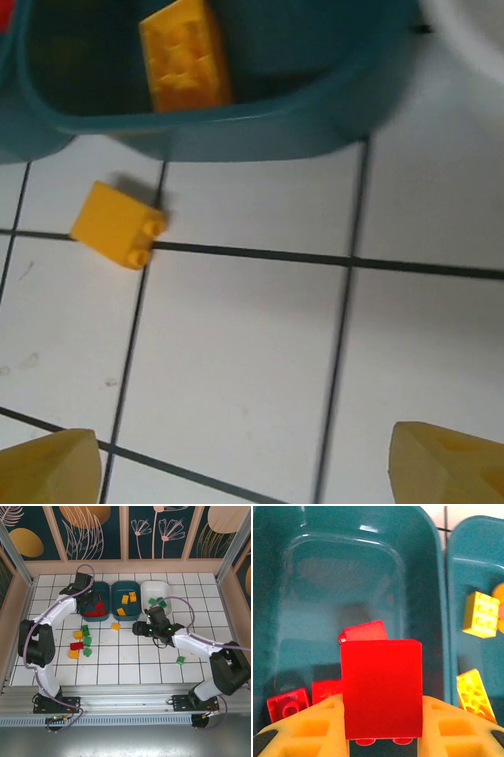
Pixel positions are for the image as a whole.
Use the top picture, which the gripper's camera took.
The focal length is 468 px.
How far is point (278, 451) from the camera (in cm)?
18.8
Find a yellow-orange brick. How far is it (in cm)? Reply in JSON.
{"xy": [121, 224], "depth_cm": 22.2}
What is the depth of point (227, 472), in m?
0.195
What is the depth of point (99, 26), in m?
0.228
